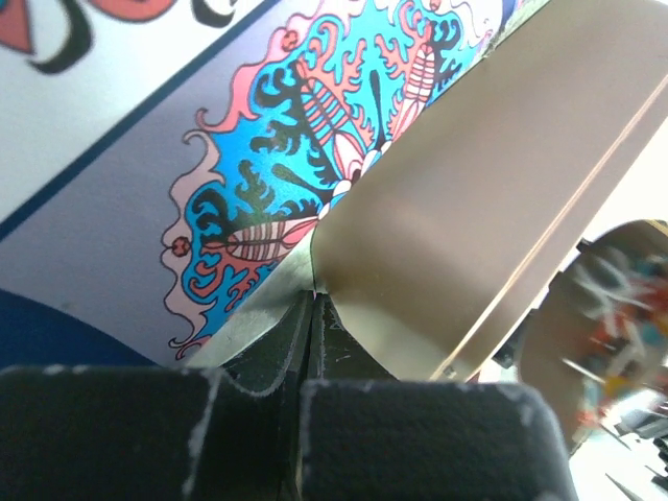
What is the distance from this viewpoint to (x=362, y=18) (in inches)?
3.00

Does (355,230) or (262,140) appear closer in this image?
(262,140)

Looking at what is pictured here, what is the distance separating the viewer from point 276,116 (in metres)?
0.073

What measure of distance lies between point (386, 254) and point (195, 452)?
8.3 centimetres

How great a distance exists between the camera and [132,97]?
2.05 inches

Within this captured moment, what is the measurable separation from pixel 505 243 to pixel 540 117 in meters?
0.044

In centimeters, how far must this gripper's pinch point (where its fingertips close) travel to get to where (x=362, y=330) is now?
2.3

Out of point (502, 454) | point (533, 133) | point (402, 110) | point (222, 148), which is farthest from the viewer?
point (533, 133)

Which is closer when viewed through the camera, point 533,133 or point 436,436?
point 436,436

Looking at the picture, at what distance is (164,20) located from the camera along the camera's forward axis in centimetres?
4.9

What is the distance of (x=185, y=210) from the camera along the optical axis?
0.069 meters

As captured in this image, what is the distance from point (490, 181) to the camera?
0.110m

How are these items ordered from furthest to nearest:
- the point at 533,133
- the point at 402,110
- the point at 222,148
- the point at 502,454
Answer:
the point at 533,133 > the point at 402,110 > the point at 222,148 > the point at 502,454

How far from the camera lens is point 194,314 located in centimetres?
7.9

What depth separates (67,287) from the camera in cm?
6.1

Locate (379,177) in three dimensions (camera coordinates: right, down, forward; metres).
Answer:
(0.013, -0.020, 0.111)

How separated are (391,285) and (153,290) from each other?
63mm

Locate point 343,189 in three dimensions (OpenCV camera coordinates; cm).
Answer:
(0.3, -1.4, 9.2)

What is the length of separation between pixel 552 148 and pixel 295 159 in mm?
77

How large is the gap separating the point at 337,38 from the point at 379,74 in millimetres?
14

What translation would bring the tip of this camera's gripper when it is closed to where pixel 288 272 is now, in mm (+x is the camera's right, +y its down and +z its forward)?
(-8, -12, -23)

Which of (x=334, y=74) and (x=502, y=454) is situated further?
(x=334, y=74)

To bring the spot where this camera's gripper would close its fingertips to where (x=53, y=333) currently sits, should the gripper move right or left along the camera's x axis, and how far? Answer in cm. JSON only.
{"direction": "left", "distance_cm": 3.8}

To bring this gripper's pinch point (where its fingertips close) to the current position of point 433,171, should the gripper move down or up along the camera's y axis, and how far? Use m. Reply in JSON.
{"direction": "up", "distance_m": 0.040}

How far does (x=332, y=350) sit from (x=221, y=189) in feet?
0.138

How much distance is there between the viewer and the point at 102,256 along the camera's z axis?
6.2 centimetres

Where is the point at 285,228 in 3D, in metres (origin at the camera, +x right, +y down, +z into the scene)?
(-0.010, -0.005, 0.086)
